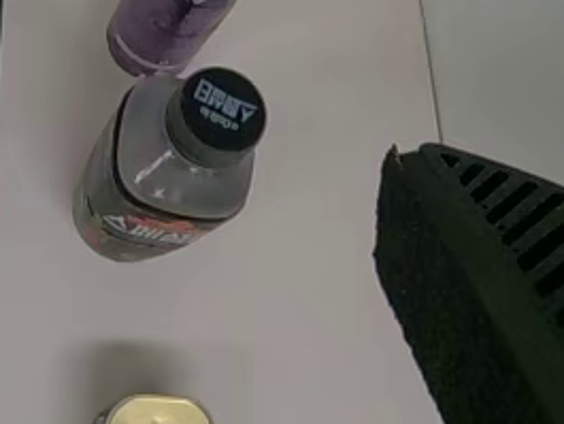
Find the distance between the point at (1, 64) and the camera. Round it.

approximately 48 cm

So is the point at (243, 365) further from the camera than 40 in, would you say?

no

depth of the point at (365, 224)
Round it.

approximately 55 cm

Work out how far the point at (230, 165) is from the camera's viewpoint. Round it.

approximately 36 cm

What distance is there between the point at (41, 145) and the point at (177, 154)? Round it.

approximately 16 cm

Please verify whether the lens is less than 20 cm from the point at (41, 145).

no

